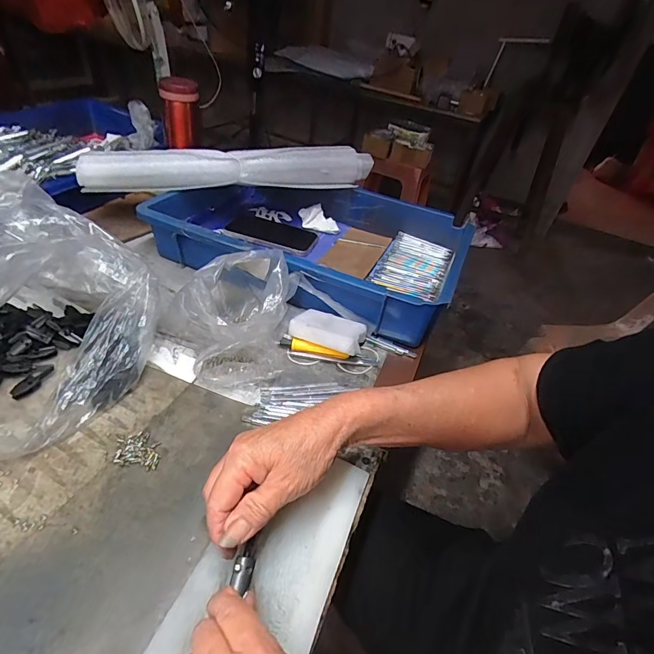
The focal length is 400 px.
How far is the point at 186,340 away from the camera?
464mm

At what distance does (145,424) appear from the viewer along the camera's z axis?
37.3cm

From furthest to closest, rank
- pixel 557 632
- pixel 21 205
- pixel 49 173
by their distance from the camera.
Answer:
1. pixel 49 173
2. pixel 21 205
3. pixel 557 632

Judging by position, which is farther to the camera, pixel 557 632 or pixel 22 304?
pixel 22 304

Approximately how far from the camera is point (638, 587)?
18.0 cm

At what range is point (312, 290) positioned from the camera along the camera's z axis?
0.50 m

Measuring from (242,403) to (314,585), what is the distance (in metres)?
0.18

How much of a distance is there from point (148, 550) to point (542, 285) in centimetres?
187.7

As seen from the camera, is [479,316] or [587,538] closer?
[587,538]

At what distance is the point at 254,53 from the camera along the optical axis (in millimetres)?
1576

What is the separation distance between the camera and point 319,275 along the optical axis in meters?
0.47

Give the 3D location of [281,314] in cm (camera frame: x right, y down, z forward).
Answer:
(-5.2, -1.4, 45.9)

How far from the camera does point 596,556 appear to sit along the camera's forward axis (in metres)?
0.20

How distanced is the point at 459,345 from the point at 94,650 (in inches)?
54.84

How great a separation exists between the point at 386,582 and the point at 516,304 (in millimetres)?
1516

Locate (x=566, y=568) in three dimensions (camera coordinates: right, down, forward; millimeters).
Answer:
(126, 127, 211)

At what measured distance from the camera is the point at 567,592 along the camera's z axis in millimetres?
205

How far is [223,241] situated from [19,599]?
0.38 metres

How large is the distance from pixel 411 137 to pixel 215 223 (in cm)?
112.4

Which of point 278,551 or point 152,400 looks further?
point 152,400

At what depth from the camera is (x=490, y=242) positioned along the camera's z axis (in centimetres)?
195.3

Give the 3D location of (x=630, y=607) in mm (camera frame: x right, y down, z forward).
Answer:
(135, 125, 179)

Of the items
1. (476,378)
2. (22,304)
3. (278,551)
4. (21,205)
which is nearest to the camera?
(278,551)
